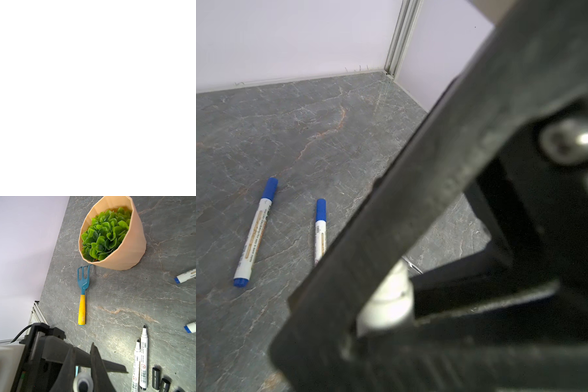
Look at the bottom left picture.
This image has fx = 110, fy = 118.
Straight-line distance, gripper fingertips to the white pen located at [83, 383]? Answer in a sentence.
It measures 33 mm.
